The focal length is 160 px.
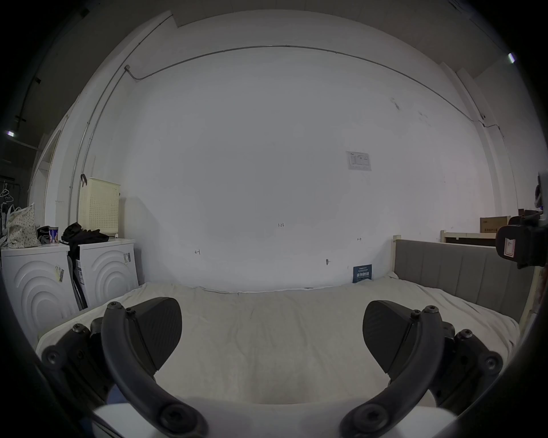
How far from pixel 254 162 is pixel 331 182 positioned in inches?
23.69

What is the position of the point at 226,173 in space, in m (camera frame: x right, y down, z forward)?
(-0.363, -0.353, 1.162)

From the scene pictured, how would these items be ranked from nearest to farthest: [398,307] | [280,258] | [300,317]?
[398,307]
[300,317]
[280,258]

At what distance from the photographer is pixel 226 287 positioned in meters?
1.121

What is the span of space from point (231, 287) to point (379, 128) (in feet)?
6.270

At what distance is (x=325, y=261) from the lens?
1.136 meters

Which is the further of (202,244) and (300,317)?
(202,244)

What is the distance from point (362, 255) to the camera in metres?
1.138

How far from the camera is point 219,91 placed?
1.191 metres

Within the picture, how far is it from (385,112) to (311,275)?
177.5 cm

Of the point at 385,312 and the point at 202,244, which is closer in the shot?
the point at 385,312

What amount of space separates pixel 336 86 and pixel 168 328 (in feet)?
6.363

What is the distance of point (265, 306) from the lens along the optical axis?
0.818 metres

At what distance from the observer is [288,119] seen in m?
1.181

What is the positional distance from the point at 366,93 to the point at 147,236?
2574mm

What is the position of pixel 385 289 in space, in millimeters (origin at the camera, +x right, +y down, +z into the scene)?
(720, 452, 831)

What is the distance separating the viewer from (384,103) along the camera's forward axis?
1195mm

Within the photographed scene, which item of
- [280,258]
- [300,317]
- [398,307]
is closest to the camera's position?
[398,307]

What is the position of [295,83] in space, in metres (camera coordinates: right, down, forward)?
(0.208, -1.325, 1.199)

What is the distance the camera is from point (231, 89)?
1.191 m

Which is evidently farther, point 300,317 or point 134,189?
point 134,189

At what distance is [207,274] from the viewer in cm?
112.7

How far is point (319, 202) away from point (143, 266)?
161.4cm
